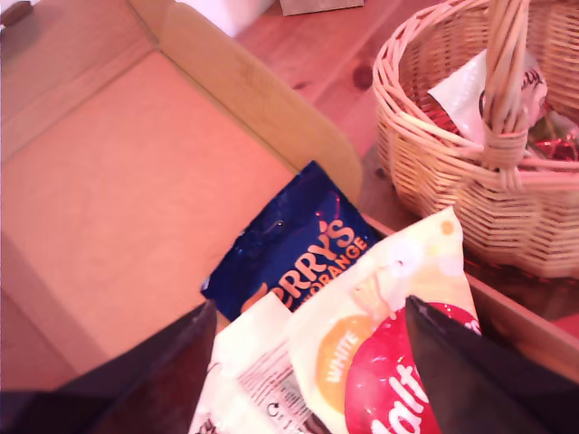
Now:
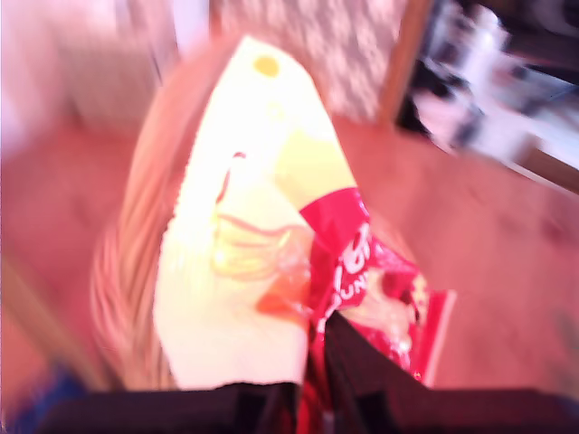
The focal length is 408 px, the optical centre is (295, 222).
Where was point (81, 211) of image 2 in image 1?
[286, 70]
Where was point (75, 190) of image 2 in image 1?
[274, 54]
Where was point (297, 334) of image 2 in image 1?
moved
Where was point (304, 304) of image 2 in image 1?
moved
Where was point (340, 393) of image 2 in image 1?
on the gripper
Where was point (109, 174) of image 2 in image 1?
[300, 36]
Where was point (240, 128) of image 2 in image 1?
out of view
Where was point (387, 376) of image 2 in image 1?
on the gripper
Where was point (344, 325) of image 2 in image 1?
on the gripper
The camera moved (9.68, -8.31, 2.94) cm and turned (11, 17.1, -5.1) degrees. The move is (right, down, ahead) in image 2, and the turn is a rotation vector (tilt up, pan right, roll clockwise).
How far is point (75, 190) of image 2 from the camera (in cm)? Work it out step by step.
In image 1: (274, 54)
Lens distortion: small
With the camera's turn undone = (274, 54) rotated by (-11, -17.1, 5.1) degrees = (163, 127)
Parallax in x = 163 - 75 = 88 px
Pixels from centre = 163 - 295 = -132 px
Depth = (focal length * move right - pixels from centre * move ahead) / parallax = (408 * 9.68 - (-132) * 2.94) / 88 = (3949.44 - (-388.08)) / 88 = 4337.52 / 88 = 49.3 cm
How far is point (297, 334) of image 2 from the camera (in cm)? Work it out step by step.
In image 1: it moved, so can't triangulate
Depth by eye ~ 10.3 cm
